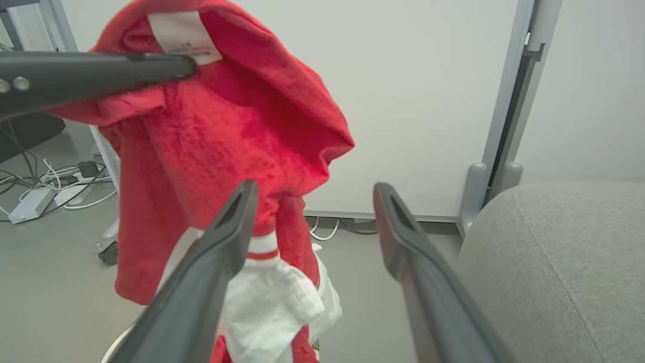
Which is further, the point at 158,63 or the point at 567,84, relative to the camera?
the point at 567,84

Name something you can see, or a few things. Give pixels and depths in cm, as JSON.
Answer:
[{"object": "hanging garment", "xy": [224, 117], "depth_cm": 14.1}]

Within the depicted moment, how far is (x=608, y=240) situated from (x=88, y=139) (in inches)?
80.77

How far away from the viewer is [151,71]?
0.127 m

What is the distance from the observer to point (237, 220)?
86 mm

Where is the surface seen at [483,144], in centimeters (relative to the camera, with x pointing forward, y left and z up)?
(66.3, -36.7, 8.5)

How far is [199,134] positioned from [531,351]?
13.59 inches

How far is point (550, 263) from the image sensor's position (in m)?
0.307

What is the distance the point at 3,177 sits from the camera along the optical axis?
1237 millimetres

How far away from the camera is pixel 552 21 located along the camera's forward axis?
51.9 cm

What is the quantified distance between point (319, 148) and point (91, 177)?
141.7 cm

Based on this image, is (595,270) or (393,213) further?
(595,270)

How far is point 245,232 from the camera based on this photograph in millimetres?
88

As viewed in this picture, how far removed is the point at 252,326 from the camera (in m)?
0.154

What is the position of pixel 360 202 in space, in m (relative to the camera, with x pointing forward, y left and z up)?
(0.793, -0.100, -0.056)

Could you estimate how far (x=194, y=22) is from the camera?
0.122 meters

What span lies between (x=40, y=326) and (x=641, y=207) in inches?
43.54

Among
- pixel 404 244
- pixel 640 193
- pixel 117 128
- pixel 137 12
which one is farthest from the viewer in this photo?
pixel 640 193
